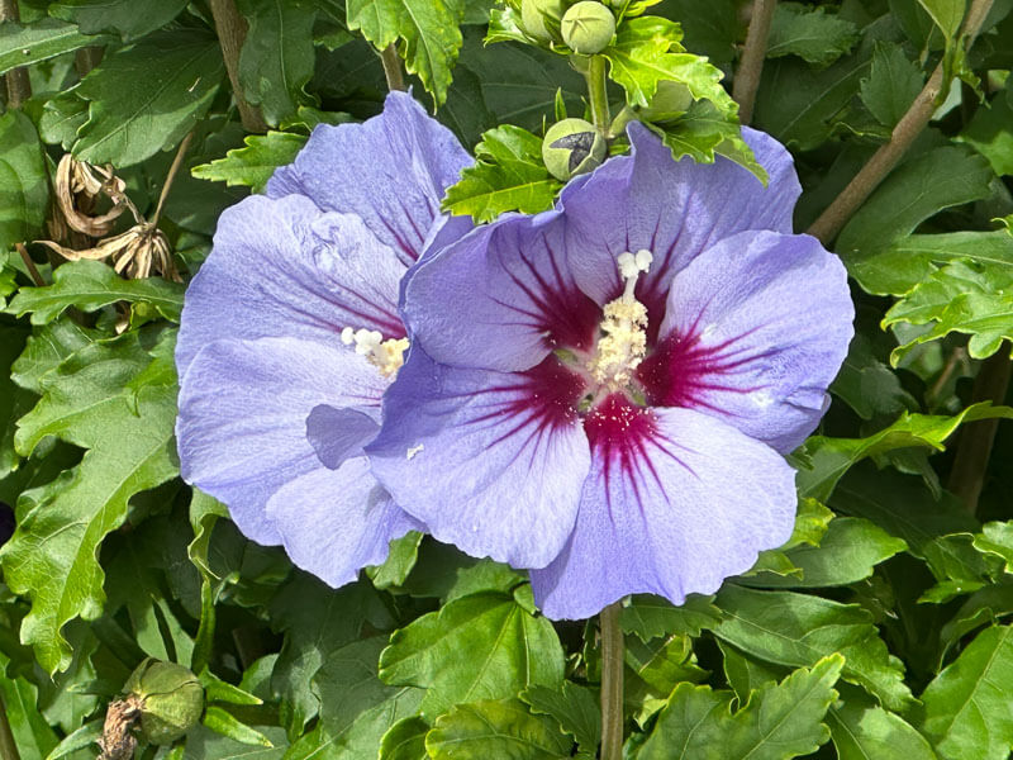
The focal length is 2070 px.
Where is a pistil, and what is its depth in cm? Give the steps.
Pixel: (623, 327)
Edge pixels: (610, 389), (638, 251)
Size in pixels = sqrt((638 - 610)^2 + (389 - 251)^2) = 141 px
True size: about 2.7 cm
Depth = focal length * true size / size in pixels = 2070 * 2.7 / 141 = 39.6 cm
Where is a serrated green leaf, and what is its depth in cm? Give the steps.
Pixel: (811, 637)
Edge pixels: (717, 599), (902, 673)
Size in pixels = sqrt((902 - 717)^2 + (673 - 599)^2) = 199 px
True size: about 4.2 cm
Depth = focal length * true size / size in pixels = 2070 * 4.2 / 199 = 43.7 cm
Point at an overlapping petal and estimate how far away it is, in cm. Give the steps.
Pixel: (667, 512)
Edge pixels: (533, 588), (774, 451)
Size in pixels = sqrt((774 - 533)^2 + (588 - 451)^2) = 277 px
True size: about 5.1 cm
Depth = focal length * true size / size in pixels = 2070 * 5.1 / 277 = 38.1 cm
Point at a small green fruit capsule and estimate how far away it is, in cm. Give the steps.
Pixel: (166, 699)
Edge pixels: (155, 660), (176, 739)
Size in pixels = sqrt((176 - 155)^2 + (739 - 660)^2) = 82 px
True size: about 1.8 cm
Depth = focal length * true size / size in pixels = 2070 * 1.8 / 82 = 45.4 cm
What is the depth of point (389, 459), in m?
0.38
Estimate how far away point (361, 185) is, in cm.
40.5
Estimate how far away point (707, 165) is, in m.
0.38
